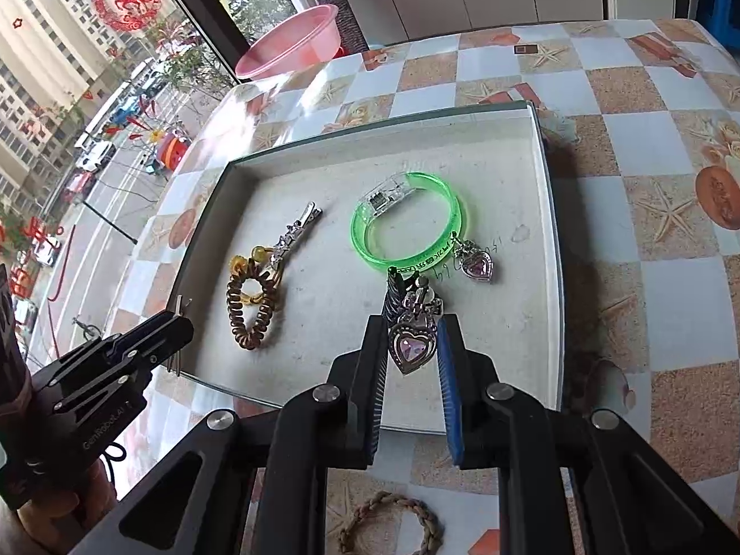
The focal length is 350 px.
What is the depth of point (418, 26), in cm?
133.2
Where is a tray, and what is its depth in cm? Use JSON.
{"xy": [486, 149], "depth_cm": 25.5}
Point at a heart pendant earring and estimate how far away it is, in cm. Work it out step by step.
Pixel: (474, 259)
Opposite edges: (453, 246), (492, 274)
Apparent size = √((492 − 453)² + (274 − 246)²) = 48 px
Real size ≈ 2.9 cm
Depth = focal length × real size ÷ apparent size = 350 × 2.9 ÷ 48 = 21.1 cm
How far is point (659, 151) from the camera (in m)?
0.203
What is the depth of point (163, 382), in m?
0.243
